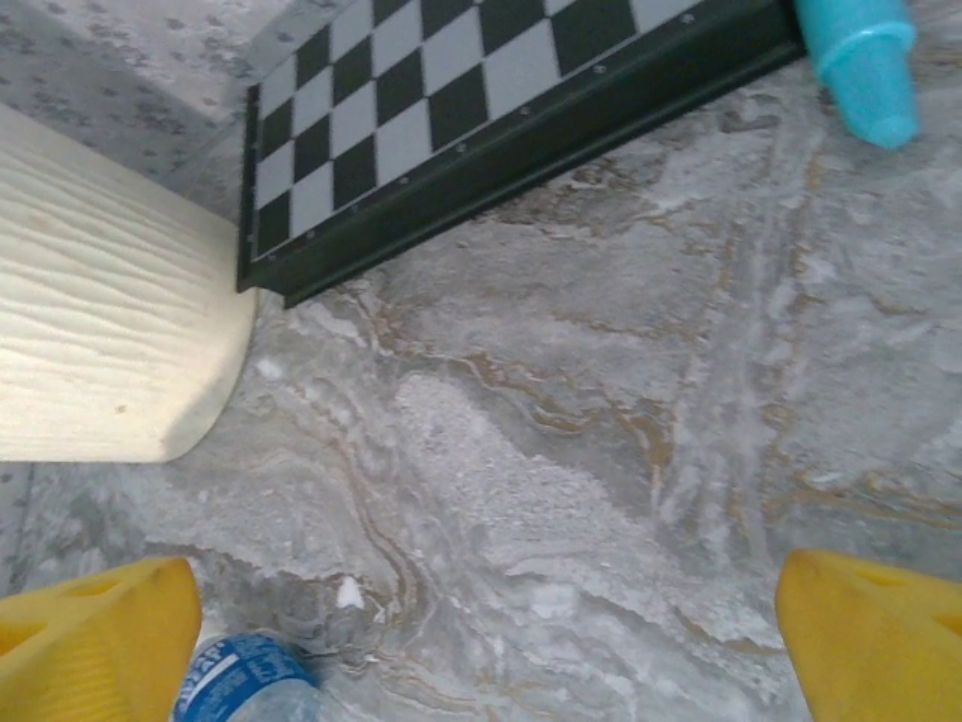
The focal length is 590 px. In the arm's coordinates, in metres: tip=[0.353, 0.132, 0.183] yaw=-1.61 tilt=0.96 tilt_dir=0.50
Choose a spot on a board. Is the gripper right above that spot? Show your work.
Board: at (453, 106)
Spot straight below the gripper: (750, 567)
Error right in the picture: about -0.101 m
Error up in the picture: about 0.236 m
Picture right, in the arm's axes = (cos(yaw), sin(yaw)) = (cos(-1.61), sin(-1.61)) = (-0.039, -0.999)
Picture up, in the arm's axes = (-sin(yaw), cos(yaw)) = (0.999, -0.039)
Move = error right * picture right + error up * picture up = -0.101 * (-0.039, -0.999) + 0.236 * (0.999, -0.039) = (0.240, 0.092) m
Goal = tip + move = (0.353, 0.132) + (0.240, 0.092) = (0.593, 0.224) m
Length of the move = sqrt(0.240^2 + 0.092^2) = 0.257 m
Lined up (within 0.02 m)? 0.257 >= 0.02, so no
